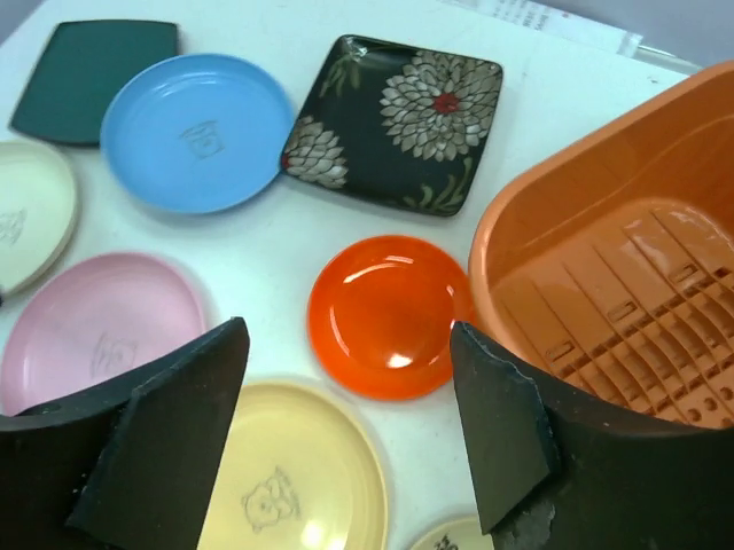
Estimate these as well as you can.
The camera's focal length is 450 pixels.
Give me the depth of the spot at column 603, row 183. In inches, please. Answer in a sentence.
The z-distance from the camera to the spot at column 603, row 183 is 12.8 inches.
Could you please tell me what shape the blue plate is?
Round
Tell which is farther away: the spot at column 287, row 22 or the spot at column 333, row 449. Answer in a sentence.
From the camera's viewpoint, the farther of the spot at column 287, row 22 and the spot at column 333, row 449 is the spot at column 287, row 22.
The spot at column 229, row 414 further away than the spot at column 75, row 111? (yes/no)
no
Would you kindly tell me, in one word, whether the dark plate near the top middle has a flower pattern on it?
Yes
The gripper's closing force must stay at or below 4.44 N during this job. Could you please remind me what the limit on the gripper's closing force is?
The closing force limit is 4.44 N.
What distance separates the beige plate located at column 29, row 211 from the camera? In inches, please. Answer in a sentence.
Seen from the camera, the beige plate located at column 29, row 211 lies at a depth of 19.6 inches.
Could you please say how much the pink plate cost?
Can't tell from the photo
